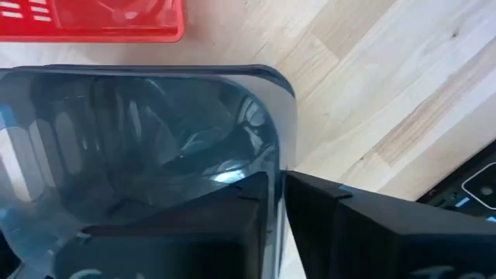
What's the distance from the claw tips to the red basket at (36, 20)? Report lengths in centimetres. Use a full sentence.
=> Distance from the claw tips to the red basket is estimated at 26.9 centimetres.
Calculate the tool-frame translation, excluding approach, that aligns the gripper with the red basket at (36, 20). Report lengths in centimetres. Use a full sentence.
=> To center the red basket at (36, 20) on the tool axis, the gripper moves 20.5 centimetres left and 8.2 centimetres up.
